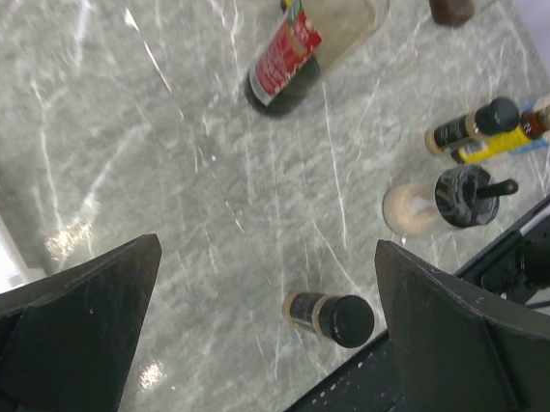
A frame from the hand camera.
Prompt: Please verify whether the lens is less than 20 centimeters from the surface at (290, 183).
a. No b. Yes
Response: a.

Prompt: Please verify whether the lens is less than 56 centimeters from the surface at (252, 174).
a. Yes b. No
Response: a.

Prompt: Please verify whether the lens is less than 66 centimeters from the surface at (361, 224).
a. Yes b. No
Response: a.

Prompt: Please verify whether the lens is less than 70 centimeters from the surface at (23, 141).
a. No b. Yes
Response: b.

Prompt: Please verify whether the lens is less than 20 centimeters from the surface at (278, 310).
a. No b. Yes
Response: a.

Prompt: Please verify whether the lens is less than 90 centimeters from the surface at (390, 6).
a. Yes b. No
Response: a.

